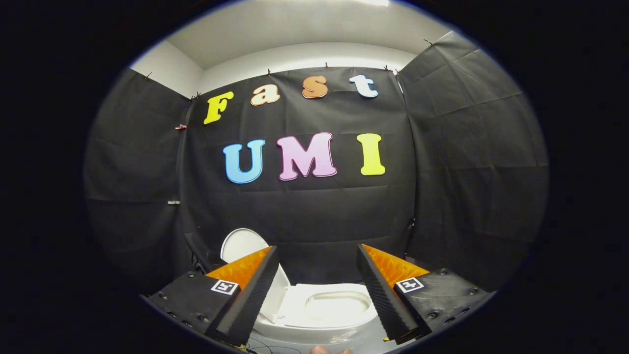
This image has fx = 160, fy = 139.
**Question:** camera to the spot at 398,249 distance pls
I need it in metres.
**Answer:** 0.955 metres

**Question:** Find the depth of the spot at 195,186. I need it in metres.
**Answer:** 1.030 metres

**Question:** Could you estimate how far the spot at 289,249 is from the camera in metres?
**Answer:** 1.009 metres

**Question:** what is distance of the spot at 194,155 to the camera
I need it in metres.
**Answer:** 1.031 metres

**Question:** Where along the depth axis is the spot at 270,180, counting from the camera in metres?
**Answer:** 1.015 metres

**Question:** Depth to the spot at 251,200, please. I need it in metres.
**Answer:** 1.021 metres

**Question:** How far into the scene is the spot at 228,214, counting from the camera in metres?
**Answer:** 1.023 metres

